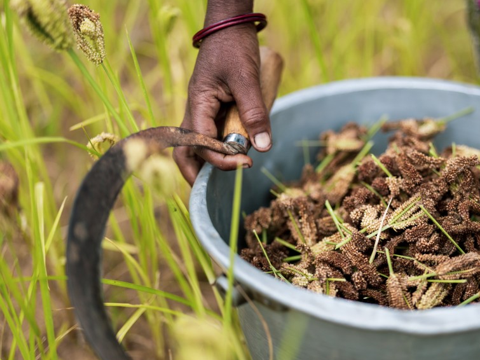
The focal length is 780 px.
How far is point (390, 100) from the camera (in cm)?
75.3
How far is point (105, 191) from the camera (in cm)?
48.7
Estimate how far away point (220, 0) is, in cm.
60.7
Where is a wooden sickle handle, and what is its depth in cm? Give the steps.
Position in the image: (266, 88)
Edges: (224, 138), (280, 55)
Size in the image = sqrt((280 - 224)^2 + (138 - 55)^2) = 100 px
Actual size: about 8.5 cm
Depth = focal length * actual size / size in the image = 780 * 8.5 / 100 = 66.3 cm
